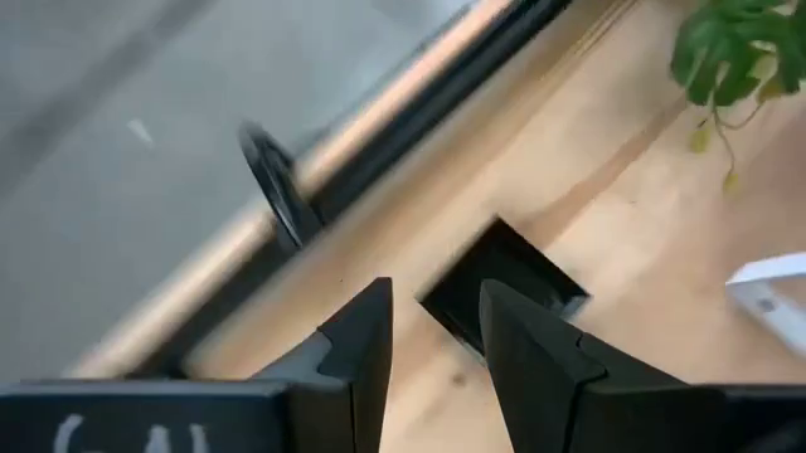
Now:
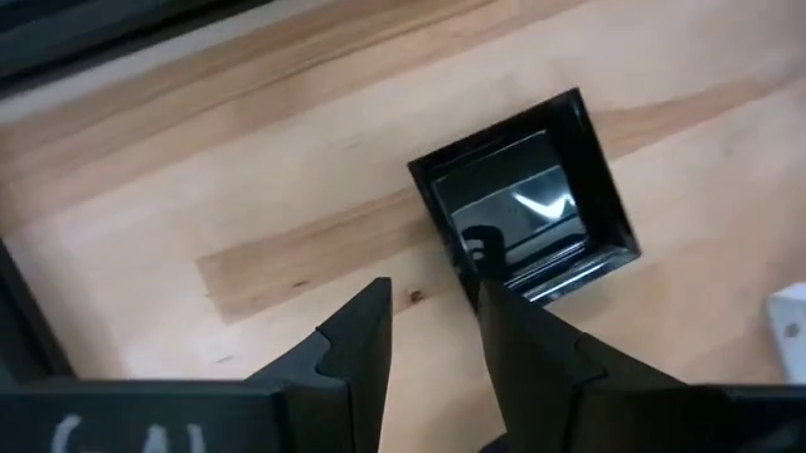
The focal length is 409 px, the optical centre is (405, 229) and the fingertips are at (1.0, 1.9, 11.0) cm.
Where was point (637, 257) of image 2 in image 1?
[593, 299]
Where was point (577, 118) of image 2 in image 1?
[509, 232]
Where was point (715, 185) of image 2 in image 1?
[635, 227]
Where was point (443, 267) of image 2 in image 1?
[468, 357]
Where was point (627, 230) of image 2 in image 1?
[574, 285]
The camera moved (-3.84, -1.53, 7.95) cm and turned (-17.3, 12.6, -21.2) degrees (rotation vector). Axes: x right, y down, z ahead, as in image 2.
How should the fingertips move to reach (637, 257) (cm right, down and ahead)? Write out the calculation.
In image 1: (593, 299)
Lens distortion: small
With the camera's turn undone = (593, 299) rotated by (17.3, -12.6, 21.2) degrees = (478, 218)
Shift in x = 478 - 637 = -159 px
Pixels from centre = 478 - 405 = 73 px
Depth = (focal length * move right - pixels from centre * move ahead) / shift = (409 * (-3.84) - 73 * 7.95) / (-159) = (-1570.56 - 580.35) / (-159) = -2150.91 / (-159) = 13.5 cm
Right of the camera = (x - centre x) * depth / focal length = (637 - 405) * 13.5 / 409 = 7.7 cm
Down from the camera = (y - centre y) * depth / focal length = (257 - 229) * 13.5 / 409 = 0.9 cm
From the fingertips = (right, down, depth) - fingertips = (7.7, 0.9, 13.5) - (1.0, 1.9, 11.0) = (6.7, -1.0, 2.5) cm
Is that point where the fingertips would close? no
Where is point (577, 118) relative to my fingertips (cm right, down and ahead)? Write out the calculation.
In image 1: (509, 232)
Lens distortion: small
With the camera's turn undone = (509, 232) rotated by (17.3, -12.6, 21.2) degrees = (435, 131)
Shift in x = 435 - 577 = -142 px
Pixels from centre = 435 - 405 = 30 px
Depth = (focal length * move right - pixels from centre * move ahead) / shift = (409 * (-3.84) - 30 * 7.95) / (-142) = (-1570.56 - 238.5) / (-142) = -1809.06 / (-142) = 12.7 cm
Right of the camera = (x - centre x) * depth / focal length = (577 - 405) * 12.7 / 409 = 5.3 cm
Down from the camera = (y - centre y) * depth / focal length = (118 - 229) * 12.7 / 409 = -3.4 cm
From the fingertips = (right, down, depth) - fingertips = (5.3, -3.4, 12.7) - (1.0, 1.9, 11.0) = (4.3, -5.3, 1.7) cm
Is that point where the fingertips would close? no
